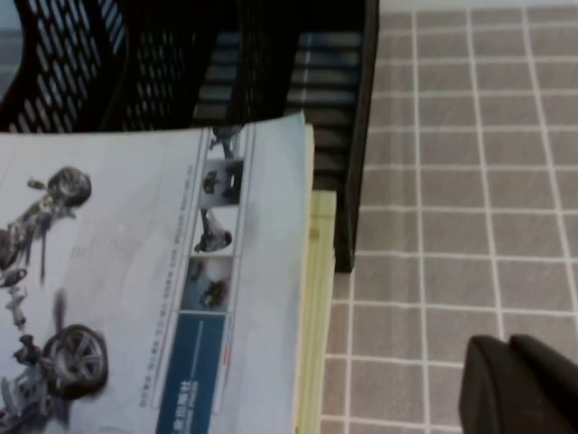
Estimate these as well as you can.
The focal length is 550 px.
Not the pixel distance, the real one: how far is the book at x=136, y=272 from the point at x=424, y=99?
Around 31.5 cm.
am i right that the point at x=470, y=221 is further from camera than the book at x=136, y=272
yes
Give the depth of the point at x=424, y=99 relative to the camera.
About 47.4 cm from the camera.
